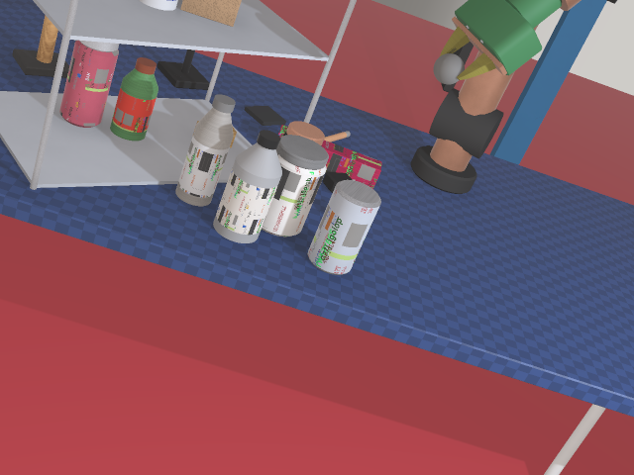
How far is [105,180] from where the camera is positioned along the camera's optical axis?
121.3cm

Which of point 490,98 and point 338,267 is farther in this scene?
point 490,98

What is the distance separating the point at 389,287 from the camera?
125.5 cm

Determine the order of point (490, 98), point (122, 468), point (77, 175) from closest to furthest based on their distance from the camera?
point (77, 175) < point (490, 98) < point (122, 468)

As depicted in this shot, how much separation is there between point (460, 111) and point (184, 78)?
0.501 metres

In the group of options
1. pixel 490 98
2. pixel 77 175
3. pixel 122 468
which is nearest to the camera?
pixel 77 175

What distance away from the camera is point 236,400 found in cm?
204.1

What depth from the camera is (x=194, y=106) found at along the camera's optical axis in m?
1.529

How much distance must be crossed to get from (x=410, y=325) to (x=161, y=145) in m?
0.483

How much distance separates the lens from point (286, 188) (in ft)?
4.000

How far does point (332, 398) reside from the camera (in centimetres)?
217.4

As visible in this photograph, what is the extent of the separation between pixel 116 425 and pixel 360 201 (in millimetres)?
940

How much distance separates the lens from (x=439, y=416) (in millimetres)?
2270

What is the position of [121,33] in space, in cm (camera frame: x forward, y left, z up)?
(110.4, 24.9, 26.1)

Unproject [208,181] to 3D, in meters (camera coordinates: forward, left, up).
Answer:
(1.237, 0.154, 0.080)

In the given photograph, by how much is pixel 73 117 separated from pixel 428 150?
2.223 feet

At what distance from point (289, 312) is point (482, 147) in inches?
39.29

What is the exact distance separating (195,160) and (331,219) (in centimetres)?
20.9

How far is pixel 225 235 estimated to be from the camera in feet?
3.961

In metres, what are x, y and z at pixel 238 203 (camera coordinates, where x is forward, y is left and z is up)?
(1.181, 0.107, 0.046)

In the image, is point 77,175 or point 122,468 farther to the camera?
point 122,468

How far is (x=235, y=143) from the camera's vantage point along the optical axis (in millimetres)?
1459
